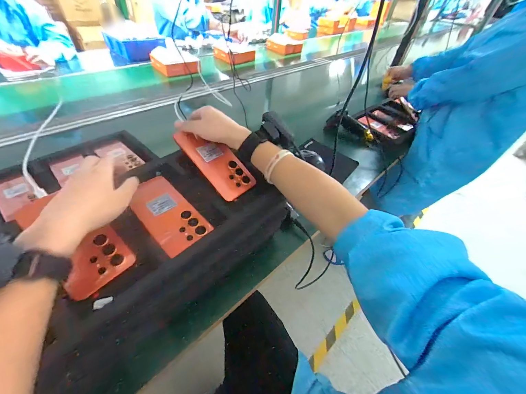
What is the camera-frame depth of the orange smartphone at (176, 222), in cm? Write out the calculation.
Opposite edges: (141, 183), (192, 244)
Actual size parallel to the image plane ≈ 13.2 cm
Size in the image = sqrt((192 - 141)^2 + (244 - 183)^2) = 80 px
Focal length ≈ 230 px
Distance from the camera = focal length * actual size / size in the image = 230 * 13.2 / 80 = 38.0 cm
